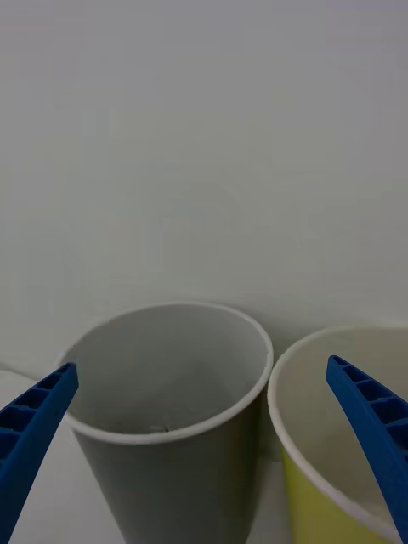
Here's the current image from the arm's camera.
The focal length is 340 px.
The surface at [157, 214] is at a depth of 0.400m.
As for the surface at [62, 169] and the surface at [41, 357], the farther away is the surface at [41, 357].
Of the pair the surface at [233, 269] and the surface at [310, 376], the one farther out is the surface at [233, 269].
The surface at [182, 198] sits 0.378m from the camera.
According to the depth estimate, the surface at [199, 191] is 0.366m from the camera.
